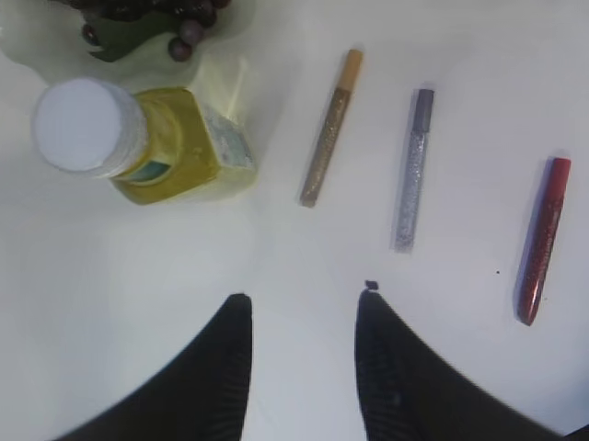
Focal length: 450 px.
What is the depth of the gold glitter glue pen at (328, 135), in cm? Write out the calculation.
Real size ≈ 13.1 cm
Edges: (305, 206), (357, 50)
Apparent size = √((357 − 305)² + (206 − 50)²) = 164 px
Distance from the camera = focal length × real size ÷ apparent size = 450 × 13.1 ÷ 164 = 35.9 cm
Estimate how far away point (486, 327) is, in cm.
36.1
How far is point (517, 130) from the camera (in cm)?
35.6
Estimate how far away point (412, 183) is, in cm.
35.6
